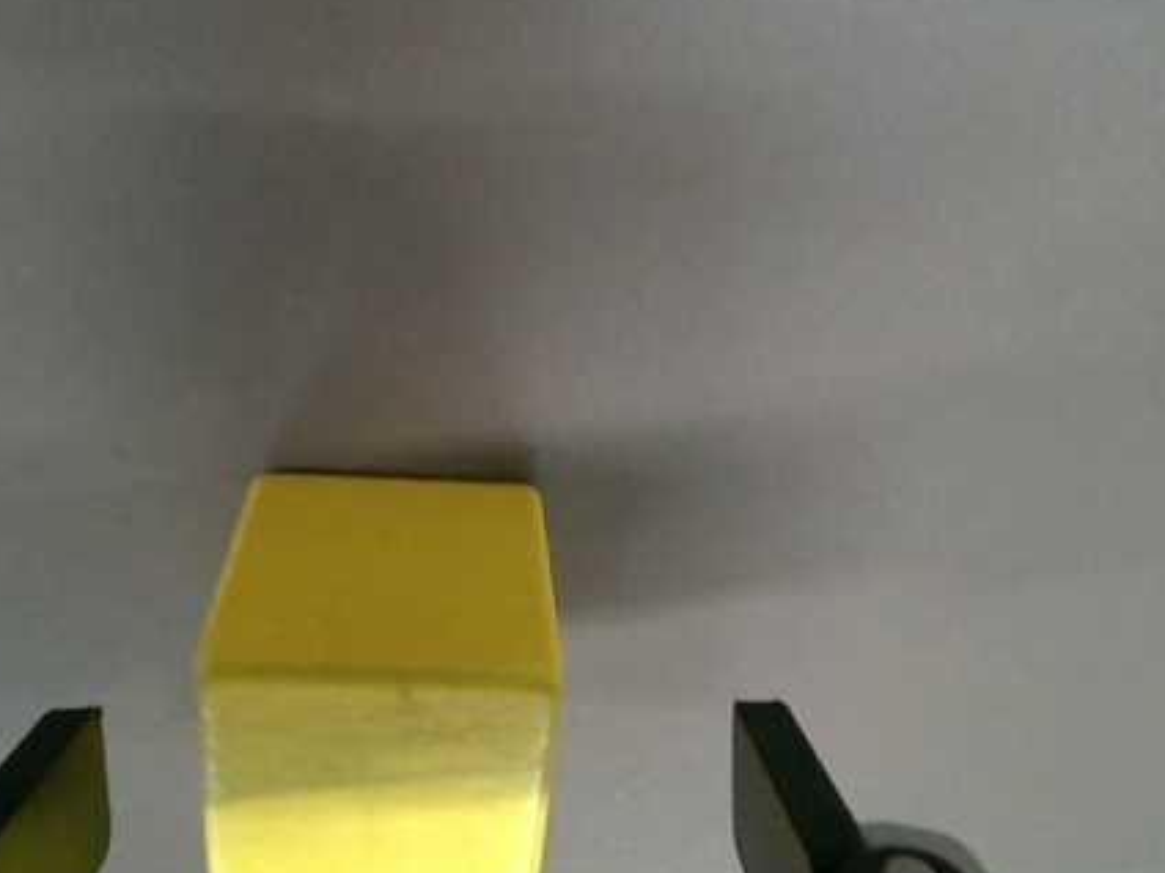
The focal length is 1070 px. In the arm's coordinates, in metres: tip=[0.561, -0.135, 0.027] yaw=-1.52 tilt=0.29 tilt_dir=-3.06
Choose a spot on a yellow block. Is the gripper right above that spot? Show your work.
Yellow block: at (383, 695)
Going straight down, the gripper lands at: (419, 723)
Offset right in the image ≈ -0.004 m
Offset up in the image ≈ 0.018 m
Image right, in the arm's axes = (cos(yaw), sin(yaw)) = (cos(-1.52), sin(-1.52)) = (0.051, -0.999)
Image up, in the arm's axes = (-sin(yaw), cos(yaw)) = (0.999, 0.051)
Move = offset right * image right + offset up * image up = -0.004 * (0.051, -0.999) + 0.018 * (0.999, 0.051) = (0.018, 0.005) m
Target = tip + move = (0.561, -0.135) + (0.018, 0.005) = (0.579, -0.130) m
Distance to move = sqrt(0.018^2 + 0.005^2) = 0.019 m
Lined up (within 0.02 m)? 0.019 < 0.02, so yes
